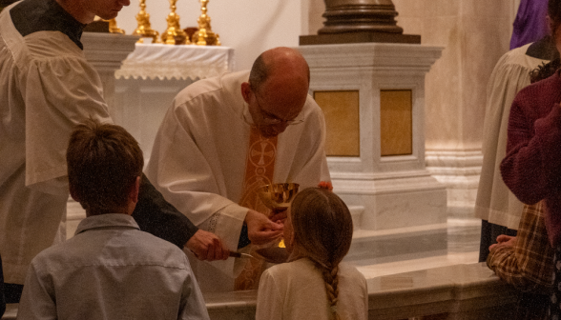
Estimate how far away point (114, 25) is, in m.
14.87
